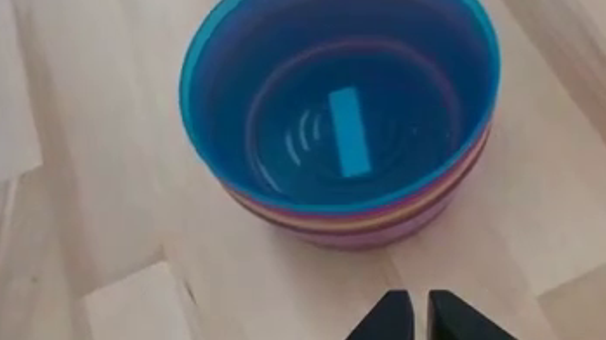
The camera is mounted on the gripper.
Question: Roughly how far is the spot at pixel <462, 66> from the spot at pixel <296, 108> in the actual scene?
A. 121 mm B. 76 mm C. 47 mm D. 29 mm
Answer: B

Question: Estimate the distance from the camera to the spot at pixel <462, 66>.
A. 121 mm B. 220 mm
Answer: B

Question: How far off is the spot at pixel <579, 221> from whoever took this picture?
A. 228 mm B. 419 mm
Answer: A

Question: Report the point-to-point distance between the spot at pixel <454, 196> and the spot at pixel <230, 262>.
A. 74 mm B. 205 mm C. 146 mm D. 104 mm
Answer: D

